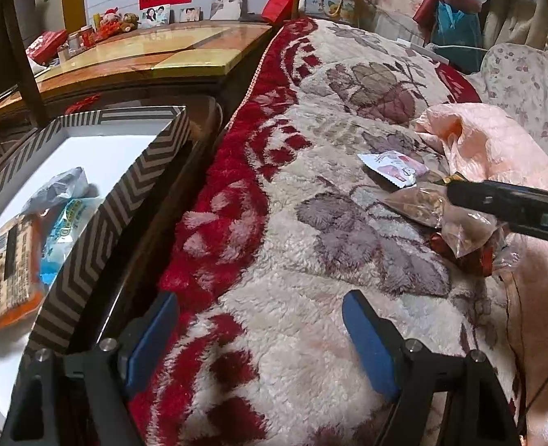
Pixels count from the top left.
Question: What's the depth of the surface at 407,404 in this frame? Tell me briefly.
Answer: About 4.7 centimeters from the camera.

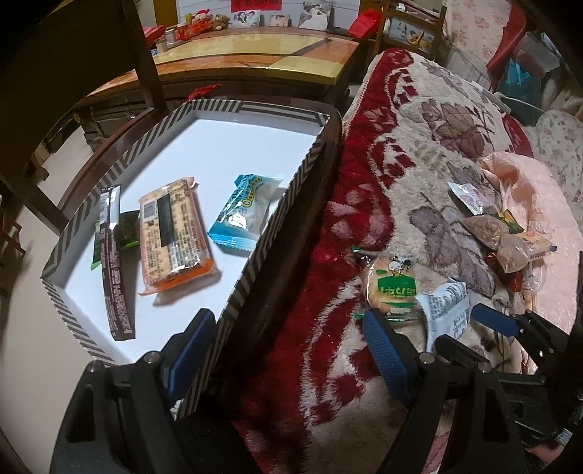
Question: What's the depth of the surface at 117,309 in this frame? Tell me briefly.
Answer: About 14.1 centimeters from the camera.

